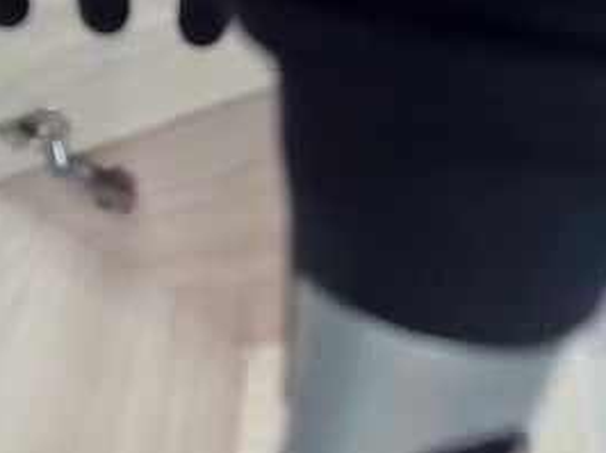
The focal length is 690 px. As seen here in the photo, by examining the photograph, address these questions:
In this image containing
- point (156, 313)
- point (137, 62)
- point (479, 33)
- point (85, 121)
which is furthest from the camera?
point (156, 313)

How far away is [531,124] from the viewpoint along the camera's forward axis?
46 millimetres

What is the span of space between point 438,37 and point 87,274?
0.518m

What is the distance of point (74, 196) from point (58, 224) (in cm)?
5.4

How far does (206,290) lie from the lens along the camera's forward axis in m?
0.562

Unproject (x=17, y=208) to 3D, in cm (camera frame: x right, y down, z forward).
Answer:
(-20.9, -1.4, 48.0)

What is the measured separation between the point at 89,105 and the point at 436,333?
0.346m

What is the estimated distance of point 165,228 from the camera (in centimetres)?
47.3

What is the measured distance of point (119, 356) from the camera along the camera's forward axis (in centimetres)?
54.9

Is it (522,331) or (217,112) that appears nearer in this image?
(522,331)

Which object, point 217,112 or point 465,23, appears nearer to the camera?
point 465,23

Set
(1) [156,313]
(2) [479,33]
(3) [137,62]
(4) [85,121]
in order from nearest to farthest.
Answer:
(2) [479,33], (3) [137,62], (4) [85,121], (1) [156,313]

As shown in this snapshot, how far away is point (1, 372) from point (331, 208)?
0.464 metres

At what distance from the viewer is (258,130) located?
35.6 cm

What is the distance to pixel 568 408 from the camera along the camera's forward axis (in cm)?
22.3

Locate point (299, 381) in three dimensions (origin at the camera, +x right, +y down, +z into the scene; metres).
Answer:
(-0.001, 0.014, 0.067)

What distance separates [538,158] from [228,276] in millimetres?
489

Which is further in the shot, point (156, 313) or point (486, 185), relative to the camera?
point (156, 313)

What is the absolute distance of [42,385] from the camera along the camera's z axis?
0.482 m

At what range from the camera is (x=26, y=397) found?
47.2 centimetres

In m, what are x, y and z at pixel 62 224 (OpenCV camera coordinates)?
(-0.179, -0.003, 0.495)

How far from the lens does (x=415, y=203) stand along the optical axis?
49 mm
